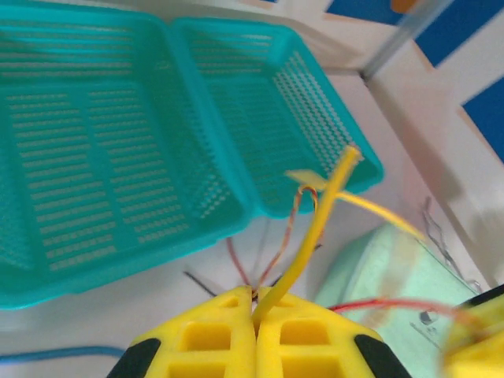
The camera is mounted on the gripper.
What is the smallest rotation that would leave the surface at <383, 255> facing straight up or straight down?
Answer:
4°
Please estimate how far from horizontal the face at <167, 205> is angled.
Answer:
2°
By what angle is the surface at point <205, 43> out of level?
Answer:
80°
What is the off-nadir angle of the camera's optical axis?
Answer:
37°
